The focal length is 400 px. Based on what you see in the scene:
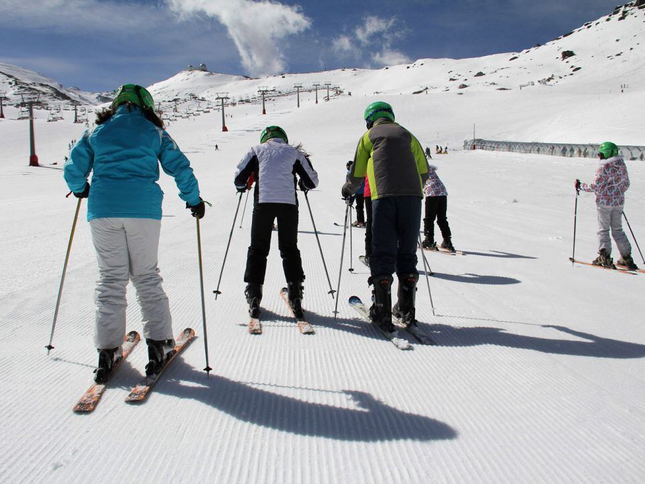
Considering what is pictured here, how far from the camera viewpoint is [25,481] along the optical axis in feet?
5.98

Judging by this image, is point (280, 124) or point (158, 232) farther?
point (280, 124)

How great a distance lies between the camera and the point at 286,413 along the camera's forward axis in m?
2.45

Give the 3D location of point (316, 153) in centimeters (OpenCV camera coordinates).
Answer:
(-61, -810, 3688)

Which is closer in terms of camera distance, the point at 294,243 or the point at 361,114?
the point at 294,243

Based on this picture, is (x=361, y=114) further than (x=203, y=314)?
Yes

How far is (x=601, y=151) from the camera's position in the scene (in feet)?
21.9

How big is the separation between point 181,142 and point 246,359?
48.0m

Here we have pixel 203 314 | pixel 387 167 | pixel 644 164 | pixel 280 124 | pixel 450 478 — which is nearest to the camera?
pixel 450 478

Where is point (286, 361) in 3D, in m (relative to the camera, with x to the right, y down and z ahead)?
(-0.29, 0.94, 3.17)

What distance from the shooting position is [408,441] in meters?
2.21

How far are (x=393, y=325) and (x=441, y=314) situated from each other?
3.00 ft

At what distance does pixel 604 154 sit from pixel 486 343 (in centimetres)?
486

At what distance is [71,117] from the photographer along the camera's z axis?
6971 cm

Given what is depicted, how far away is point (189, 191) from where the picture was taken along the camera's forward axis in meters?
2.85

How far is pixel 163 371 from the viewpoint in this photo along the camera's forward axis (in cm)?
290

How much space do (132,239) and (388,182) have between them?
7.06ft

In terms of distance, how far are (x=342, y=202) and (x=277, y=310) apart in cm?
1095

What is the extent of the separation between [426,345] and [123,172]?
277cm

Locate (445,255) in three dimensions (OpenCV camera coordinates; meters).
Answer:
(2.30, 0.26, 7.60)

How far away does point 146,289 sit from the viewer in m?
2.76

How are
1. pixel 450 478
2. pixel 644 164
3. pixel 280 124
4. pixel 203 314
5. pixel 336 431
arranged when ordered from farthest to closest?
1. pixel 280 124
2. pixel 644 164
3. pixel 203 314
4. pixel 336 431
5. pixel 450 478

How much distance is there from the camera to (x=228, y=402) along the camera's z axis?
2.55 meters
